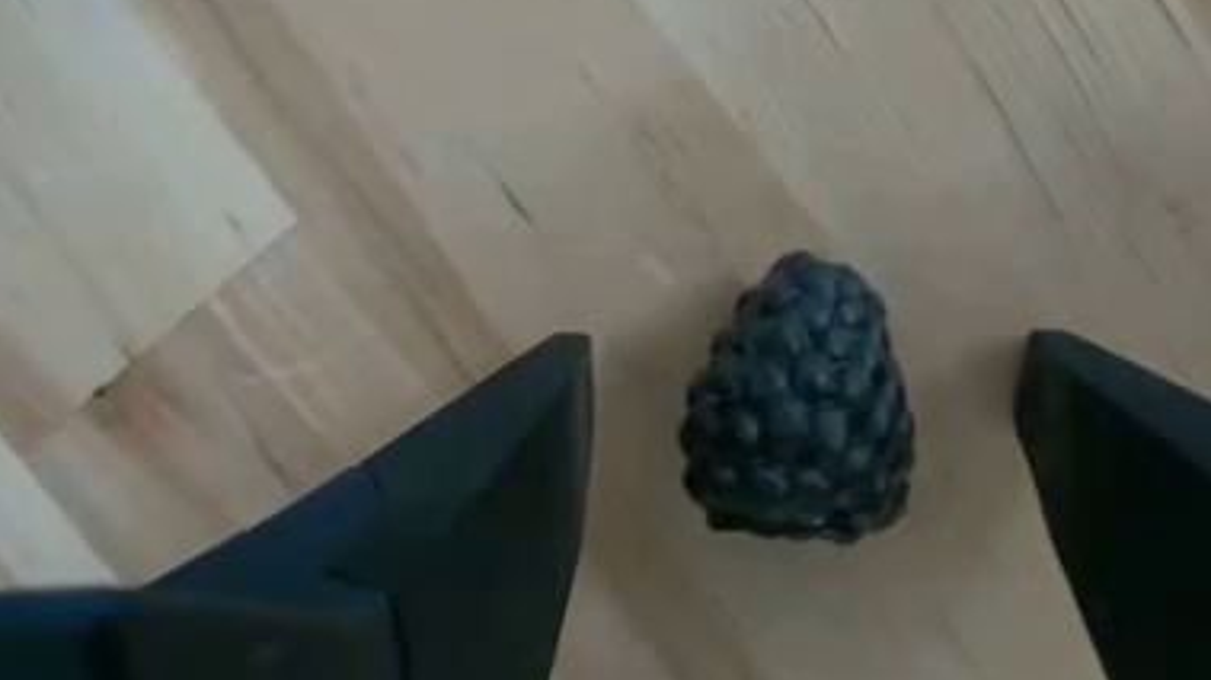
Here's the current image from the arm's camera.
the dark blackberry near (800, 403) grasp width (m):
0.021
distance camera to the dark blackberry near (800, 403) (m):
0.095
